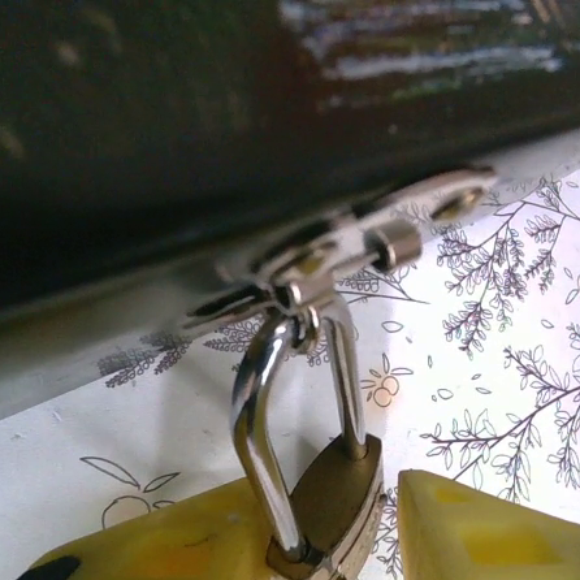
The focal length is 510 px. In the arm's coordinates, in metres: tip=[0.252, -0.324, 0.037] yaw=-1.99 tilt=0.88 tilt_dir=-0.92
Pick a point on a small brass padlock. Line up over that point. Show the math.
Small brass padlock: pixel (324, 526)
Spot straight below the gripper: (336, 498)
Gap right in the picture ~ -0.005 m
Gap up in the picture ~ -0.003 m
Picture right, in the arm's axes = (cos(yaw), sin(yaw)) = (cos(-1.99), sin(-1.99)) = (-0.407, -0.913)
Picture up, in the arm's axes = (-sin(yaw), cos(yaw)) = (0.913, -0.407)
Move = gap right * picture right + gap up * picture up = -0.005 * (-0.407, -0.913) + (-0.003) * (0.913, -0.407) = (-0.001, 0.006) m
New position = tip + move = (0.252, -0.324) + (-0.001, 0.006) = (0.251, -0.318) m
Length of the move = sqrt((-0.001)**2 + 0.006**2) = 0.006 m
Already lined up (within 0.02 m)? 0.006 < 0.02, so yes
